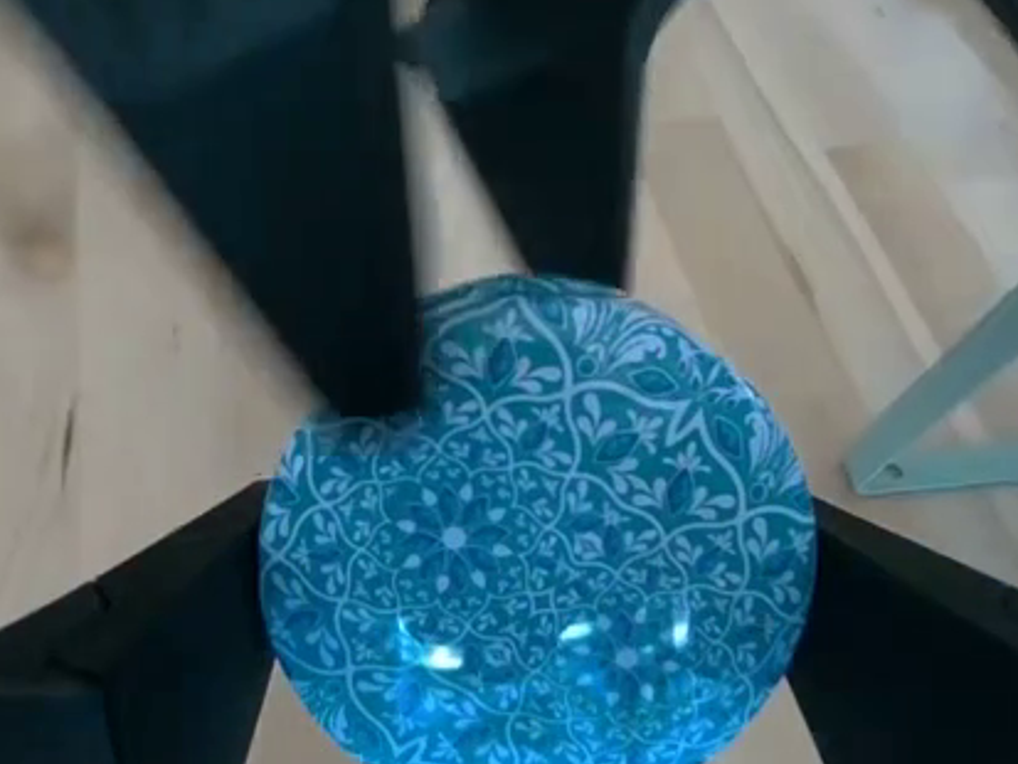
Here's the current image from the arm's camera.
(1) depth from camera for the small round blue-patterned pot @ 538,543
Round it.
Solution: around 0.09 m
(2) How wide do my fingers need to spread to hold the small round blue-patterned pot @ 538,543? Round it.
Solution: around 0.06 m
